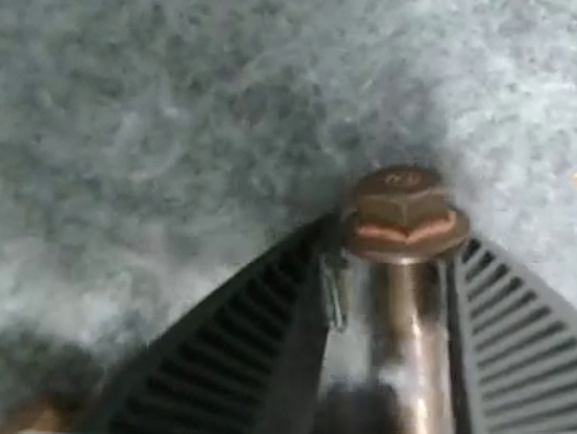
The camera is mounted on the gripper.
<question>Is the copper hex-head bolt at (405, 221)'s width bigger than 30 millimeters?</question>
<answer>Nope.</answer>
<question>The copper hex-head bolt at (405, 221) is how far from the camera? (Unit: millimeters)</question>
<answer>107</answer>
